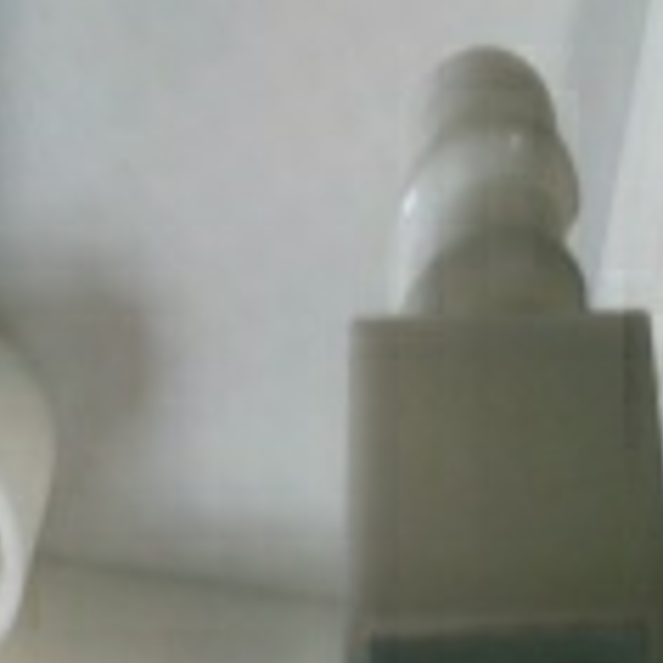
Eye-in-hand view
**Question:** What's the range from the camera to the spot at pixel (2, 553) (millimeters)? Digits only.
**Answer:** 202

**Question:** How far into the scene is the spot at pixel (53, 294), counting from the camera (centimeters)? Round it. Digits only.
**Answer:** 20

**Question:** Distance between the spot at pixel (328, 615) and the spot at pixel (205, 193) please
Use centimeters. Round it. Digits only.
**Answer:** 7

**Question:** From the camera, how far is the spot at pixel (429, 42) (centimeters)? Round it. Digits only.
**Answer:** 18

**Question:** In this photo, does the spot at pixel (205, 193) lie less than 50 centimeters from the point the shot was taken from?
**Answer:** yes

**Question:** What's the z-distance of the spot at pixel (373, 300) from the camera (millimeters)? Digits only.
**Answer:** 201

